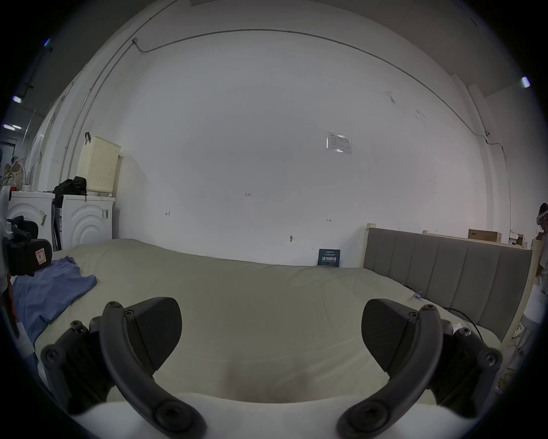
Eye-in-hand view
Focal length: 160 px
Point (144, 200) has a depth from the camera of 1.075 m.
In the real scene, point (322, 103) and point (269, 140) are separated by 0.610 m, point to point.
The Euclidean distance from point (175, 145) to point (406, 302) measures 1.753 m.
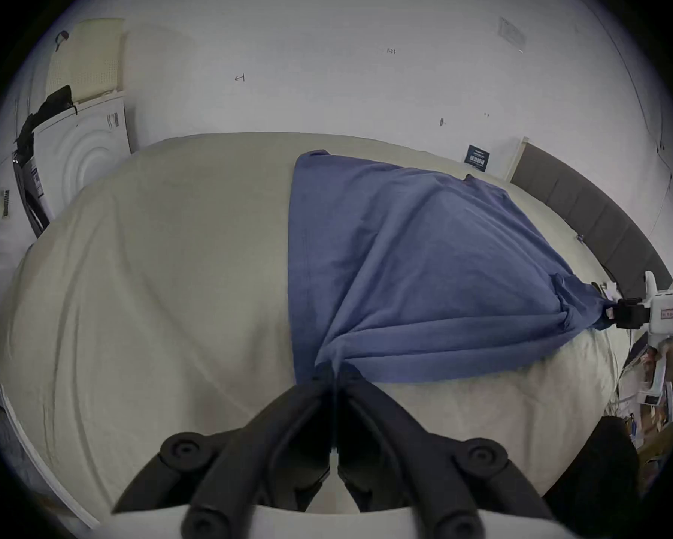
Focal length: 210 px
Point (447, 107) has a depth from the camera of 0.767 m.
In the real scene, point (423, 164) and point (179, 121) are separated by 1.112 m, point to point.
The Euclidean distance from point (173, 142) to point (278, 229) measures 0.909 m.
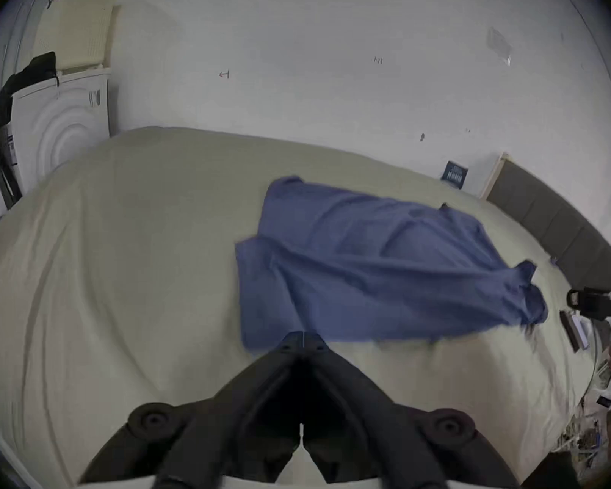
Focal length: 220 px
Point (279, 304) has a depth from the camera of 0.223 m.
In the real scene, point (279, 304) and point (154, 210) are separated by 0.266 m, point to point.
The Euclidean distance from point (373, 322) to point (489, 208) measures 1.079 m.
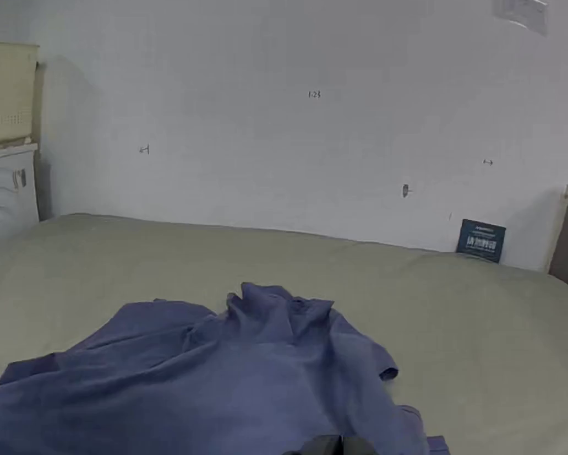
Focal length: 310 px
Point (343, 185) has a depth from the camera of 1.032 m.
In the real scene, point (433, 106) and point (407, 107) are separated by 0.090 m, point to point.
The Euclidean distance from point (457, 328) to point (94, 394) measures 0.539 m.
